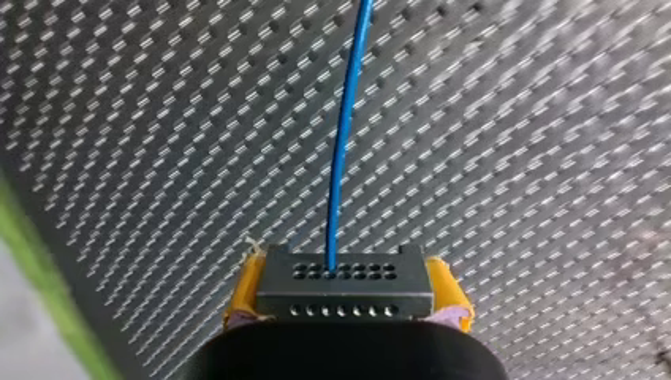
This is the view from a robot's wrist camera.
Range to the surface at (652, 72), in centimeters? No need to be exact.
~27 cm
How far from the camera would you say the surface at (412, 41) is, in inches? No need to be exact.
~11 in
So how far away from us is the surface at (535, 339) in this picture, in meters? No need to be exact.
~0.42 m
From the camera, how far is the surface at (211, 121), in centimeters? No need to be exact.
~34 cm
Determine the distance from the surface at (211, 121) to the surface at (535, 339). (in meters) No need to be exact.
~0.33 m
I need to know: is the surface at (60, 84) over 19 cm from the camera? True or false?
True
